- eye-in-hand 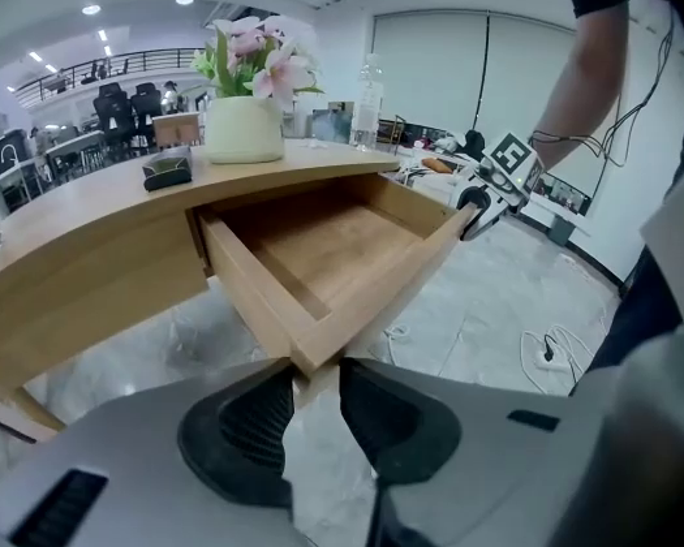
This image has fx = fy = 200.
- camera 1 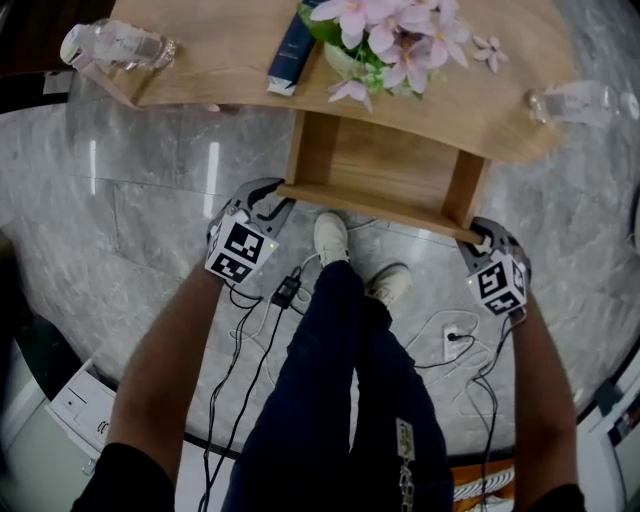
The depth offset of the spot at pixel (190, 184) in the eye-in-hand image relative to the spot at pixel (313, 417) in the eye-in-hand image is -10.5 in.
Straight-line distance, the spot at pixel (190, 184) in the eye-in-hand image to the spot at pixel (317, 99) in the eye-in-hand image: 171.5 in.
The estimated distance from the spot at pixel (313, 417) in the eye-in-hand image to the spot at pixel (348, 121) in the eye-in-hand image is 139.3 in.
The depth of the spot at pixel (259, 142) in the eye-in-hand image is 7.6 in.
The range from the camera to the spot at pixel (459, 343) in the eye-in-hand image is 23.9 in.
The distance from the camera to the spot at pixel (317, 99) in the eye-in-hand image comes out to 117.5 in.
